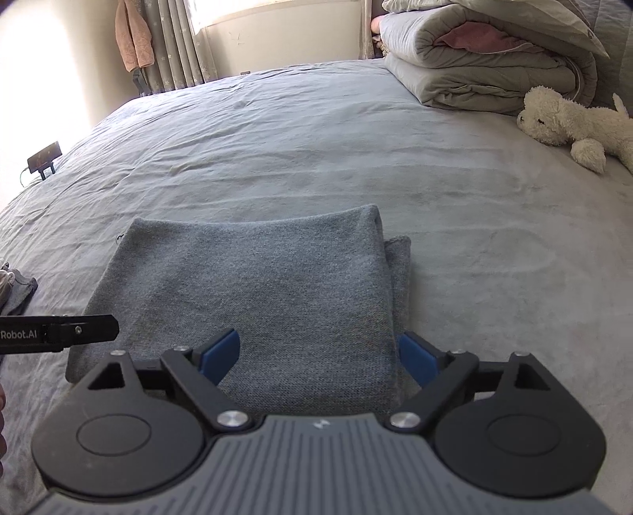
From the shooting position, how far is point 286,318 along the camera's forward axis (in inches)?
7.14

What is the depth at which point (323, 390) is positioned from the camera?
5.77 inches

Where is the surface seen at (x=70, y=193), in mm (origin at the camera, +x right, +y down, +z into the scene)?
(-594, -164, 499)

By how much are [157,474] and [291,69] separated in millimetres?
1431

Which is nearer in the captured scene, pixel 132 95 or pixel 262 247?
pixel 262 247

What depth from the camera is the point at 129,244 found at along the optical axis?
0.247 metres

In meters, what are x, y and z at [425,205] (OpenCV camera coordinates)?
(0.114, -0.062, 0.298)

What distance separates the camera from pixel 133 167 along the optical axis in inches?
19.98

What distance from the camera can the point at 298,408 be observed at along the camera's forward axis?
0.472 ft

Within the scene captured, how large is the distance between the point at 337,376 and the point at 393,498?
117mm

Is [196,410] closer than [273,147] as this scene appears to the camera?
Yes

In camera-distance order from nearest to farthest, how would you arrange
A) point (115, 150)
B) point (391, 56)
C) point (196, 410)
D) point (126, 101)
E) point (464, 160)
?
point (196, 410) → point (464, 160) → point (115, 150) → point (391, 56) → point (126, 101)

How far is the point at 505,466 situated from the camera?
3.6 centimetres

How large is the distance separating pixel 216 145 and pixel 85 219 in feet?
0.925

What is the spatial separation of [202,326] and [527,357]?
184 mm

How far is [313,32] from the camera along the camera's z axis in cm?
182.2

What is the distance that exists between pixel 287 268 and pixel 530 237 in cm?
24.4

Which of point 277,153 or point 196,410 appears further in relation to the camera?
point 277,153

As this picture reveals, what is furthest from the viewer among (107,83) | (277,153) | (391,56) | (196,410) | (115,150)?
(107,83)

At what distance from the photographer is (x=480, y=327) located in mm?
187

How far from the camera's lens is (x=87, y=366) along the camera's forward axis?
6.65 inches

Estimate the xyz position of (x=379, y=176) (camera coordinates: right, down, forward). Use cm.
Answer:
(7.5, -10.5, 34.5)

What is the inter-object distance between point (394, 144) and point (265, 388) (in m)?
0.380
